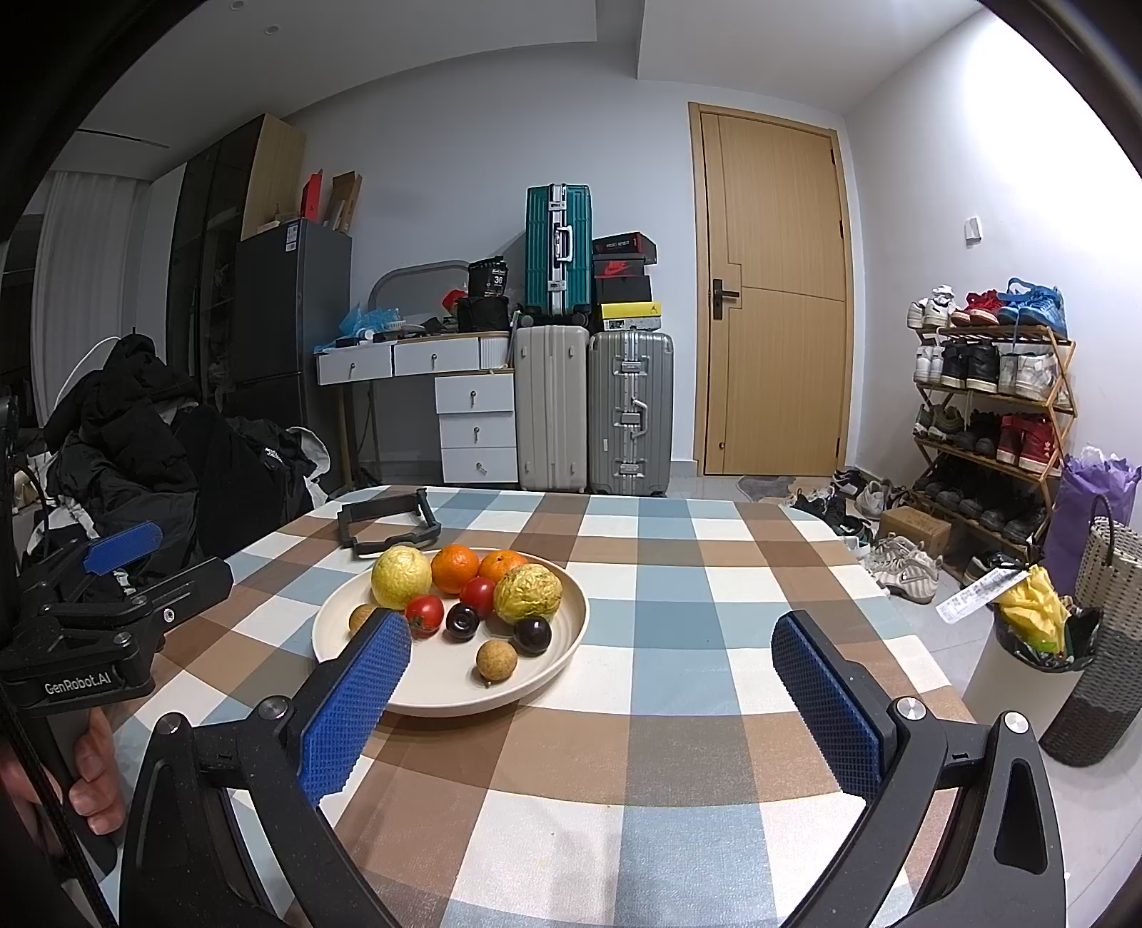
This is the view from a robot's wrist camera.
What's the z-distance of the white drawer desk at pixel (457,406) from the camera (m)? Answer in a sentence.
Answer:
The range from the camera to the white drawer desk at pixel (457,406) is 1.762 m.
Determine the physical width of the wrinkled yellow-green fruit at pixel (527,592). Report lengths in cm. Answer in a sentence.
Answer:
The real width of the wrinkled yellow-green fruit at pixel (527,592) is roughly 4.8 cm.
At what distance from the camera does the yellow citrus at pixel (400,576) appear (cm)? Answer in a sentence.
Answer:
The range from the camera to the yellow citrus at pixel (400,576) is 29.8 cm.
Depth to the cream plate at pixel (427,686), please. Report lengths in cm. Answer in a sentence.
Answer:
In camera coordinates, the cream plate at pixel (427,686) has a depth of 23.8 cm.
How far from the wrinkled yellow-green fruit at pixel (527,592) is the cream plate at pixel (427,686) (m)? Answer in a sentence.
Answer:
Measured in 3D, the distance from the cream plate at pixel (427,686) to the wrinkled yellow-green fruit at pixel (527,592) is 0.091 m.
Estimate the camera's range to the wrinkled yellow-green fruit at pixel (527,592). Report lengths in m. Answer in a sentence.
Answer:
Along the camera's viewing axis, the wrinkled yellow-green fruit at pixel (527,592) is 0.284 m out.
